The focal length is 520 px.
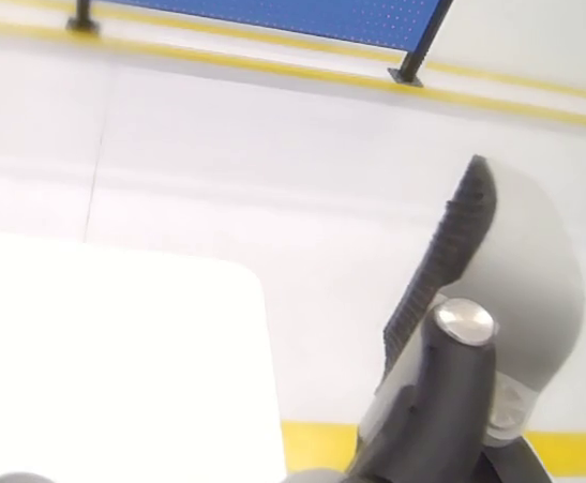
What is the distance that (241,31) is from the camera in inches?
83.06

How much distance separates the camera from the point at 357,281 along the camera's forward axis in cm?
145.0

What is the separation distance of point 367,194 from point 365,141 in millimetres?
280

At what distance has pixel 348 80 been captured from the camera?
214.3 centimetres

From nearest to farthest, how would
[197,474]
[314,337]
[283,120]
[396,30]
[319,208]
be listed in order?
[197,474], [314,337], [319,208], [283,120], [396,30]

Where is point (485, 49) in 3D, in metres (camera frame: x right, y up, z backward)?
(0.861, 0.863, -2.432)

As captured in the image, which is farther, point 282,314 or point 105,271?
point 282,314

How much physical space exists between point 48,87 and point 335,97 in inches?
42.50

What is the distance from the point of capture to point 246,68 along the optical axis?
1.98m

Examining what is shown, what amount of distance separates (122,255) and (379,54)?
210.9 cm

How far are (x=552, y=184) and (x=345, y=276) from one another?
104.5 centimetres

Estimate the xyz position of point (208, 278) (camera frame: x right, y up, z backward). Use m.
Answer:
(-0.079, -0.035, -0.477)

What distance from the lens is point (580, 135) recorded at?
7.851 ft

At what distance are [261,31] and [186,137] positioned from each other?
0.79 m

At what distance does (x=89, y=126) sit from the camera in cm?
151.7

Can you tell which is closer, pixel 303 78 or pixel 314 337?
pixel 314 337

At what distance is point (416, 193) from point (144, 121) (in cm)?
91.9

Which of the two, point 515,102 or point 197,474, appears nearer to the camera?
point 197,474

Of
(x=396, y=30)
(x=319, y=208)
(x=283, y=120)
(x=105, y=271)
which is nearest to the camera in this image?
(x=105, y=271)

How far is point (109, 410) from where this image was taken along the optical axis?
36.7 centimetres

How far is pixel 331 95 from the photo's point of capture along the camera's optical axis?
2.03m

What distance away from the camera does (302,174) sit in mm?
1670

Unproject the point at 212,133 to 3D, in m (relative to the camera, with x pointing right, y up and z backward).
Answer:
(-0.266, 0.353, -1.671)
